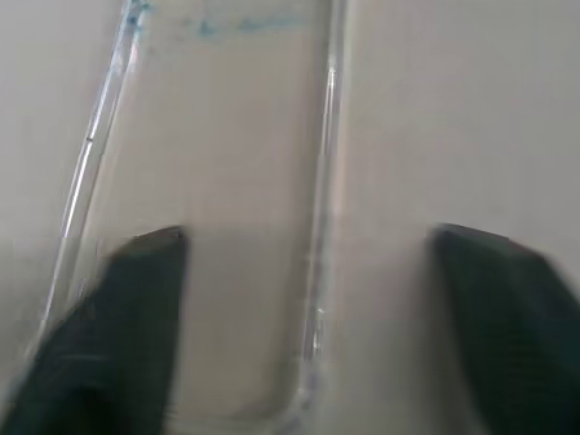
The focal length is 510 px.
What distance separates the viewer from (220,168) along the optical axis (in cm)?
11.7

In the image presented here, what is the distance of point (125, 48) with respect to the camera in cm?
13.1

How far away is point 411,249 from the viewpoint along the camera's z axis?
10.4 centimetres

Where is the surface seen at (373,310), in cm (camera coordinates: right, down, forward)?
(1.6, 1.8, 10.0)

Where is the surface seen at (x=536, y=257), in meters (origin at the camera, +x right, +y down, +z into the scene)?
(0.038, 0.006, 0.079)

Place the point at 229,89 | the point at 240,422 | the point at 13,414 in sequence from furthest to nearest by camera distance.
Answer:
the point at 229,89
the point at 240,422
the point at 13,414

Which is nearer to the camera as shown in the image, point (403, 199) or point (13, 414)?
point (13, 414)

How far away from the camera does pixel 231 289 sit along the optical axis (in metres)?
0.106

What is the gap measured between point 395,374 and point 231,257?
40 millimetres

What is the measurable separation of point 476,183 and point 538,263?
3.2 cm

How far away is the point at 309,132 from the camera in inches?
4.56

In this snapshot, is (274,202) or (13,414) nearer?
(13,414)

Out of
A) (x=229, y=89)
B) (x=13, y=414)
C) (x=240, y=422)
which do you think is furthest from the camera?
(x=229, y=89)

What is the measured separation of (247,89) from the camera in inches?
4.82

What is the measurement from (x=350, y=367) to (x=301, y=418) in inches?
0.52

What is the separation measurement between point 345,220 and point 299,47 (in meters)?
0.046

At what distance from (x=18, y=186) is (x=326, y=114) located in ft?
0.254

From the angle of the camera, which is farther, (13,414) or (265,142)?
(265,142)

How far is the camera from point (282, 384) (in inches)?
3.81

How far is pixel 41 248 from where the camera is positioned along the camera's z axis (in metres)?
0.116

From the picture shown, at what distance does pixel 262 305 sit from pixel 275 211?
0.021m

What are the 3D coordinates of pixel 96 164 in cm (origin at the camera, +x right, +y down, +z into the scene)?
(-4.7, -1.3, 12.1)

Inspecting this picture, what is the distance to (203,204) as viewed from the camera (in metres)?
0.114
